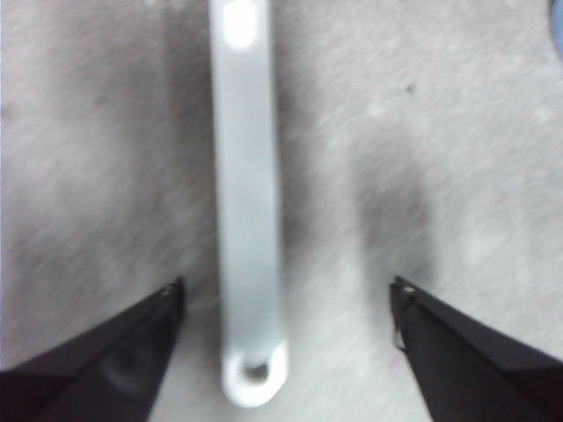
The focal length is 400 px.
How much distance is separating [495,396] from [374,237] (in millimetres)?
80

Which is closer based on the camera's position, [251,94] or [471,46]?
[251,94]

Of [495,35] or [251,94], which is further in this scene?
[495,35]

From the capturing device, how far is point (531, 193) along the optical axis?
0.571ft

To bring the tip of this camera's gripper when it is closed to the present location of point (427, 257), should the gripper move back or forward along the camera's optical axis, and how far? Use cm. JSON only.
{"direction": "forward", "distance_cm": 2.6}

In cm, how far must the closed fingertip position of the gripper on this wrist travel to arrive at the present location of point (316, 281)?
1.8

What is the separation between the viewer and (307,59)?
157 mm

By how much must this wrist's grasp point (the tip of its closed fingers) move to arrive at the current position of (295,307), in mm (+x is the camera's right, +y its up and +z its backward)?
(3, -8, -11)

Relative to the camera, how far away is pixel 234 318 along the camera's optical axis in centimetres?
13.4

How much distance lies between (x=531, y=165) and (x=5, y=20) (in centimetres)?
21.0

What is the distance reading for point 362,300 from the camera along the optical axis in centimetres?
15.0

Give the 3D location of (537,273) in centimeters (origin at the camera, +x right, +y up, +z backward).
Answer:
(10.6, -2.6, -17.0)

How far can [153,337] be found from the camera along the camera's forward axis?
0.350ft

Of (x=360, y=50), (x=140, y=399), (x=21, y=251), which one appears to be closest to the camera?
(x=140, y=399)

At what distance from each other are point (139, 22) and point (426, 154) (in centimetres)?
12.0

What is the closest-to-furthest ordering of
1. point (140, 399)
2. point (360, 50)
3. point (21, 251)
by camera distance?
point (140, 399) → point (21, 251) → point (360, 50)

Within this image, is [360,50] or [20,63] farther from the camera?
[360,50]

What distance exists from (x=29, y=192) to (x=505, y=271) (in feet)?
0.589

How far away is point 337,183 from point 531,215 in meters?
0.089

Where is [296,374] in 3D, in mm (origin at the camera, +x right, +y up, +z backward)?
(3, -58, -142)

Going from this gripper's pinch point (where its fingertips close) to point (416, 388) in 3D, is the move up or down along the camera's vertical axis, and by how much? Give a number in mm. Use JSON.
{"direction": "down", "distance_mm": 40}

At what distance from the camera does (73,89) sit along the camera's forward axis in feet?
0.444

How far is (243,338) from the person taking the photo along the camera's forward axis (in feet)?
0.438

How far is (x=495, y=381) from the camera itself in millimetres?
79

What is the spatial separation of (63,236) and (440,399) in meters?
0.121

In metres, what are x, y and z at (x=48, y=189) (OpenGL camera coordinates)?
(-0.077, 0.007, -0.130)

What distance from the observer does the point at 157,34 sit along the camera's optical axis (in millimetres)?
144
